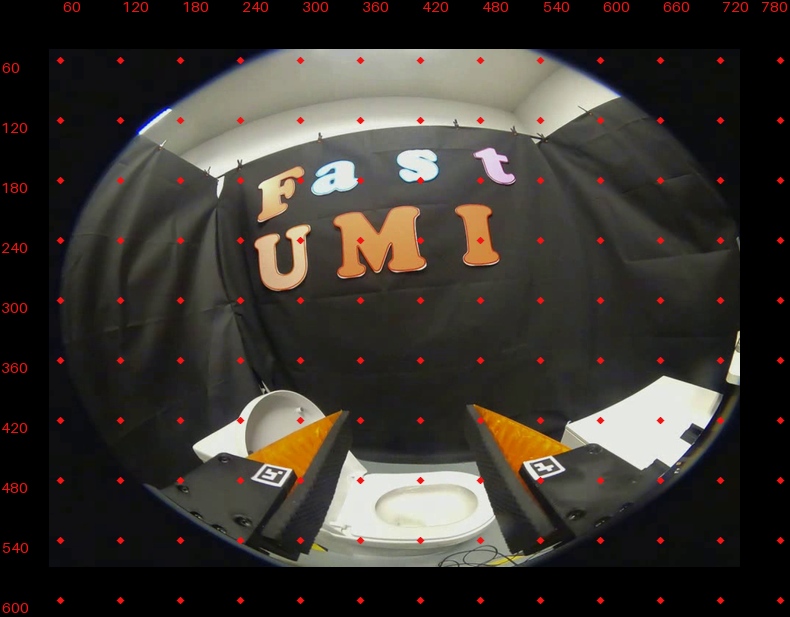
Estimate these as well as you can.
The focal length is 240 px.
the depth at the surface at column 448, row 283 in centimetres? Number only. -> 101.6
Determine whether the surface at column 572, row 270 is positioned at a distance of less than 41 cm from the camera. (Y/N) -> N
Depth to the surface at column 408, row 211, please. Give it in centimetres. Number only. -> 102.7
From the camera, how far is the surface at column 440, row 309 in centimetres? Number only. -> 102.1
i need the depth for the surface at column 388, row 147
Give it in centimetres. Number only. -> 106.6
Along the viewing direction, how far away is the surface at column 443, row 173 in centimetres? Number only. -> 103.0
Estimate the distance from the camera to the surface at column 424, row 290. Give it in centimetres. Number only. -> 102.4
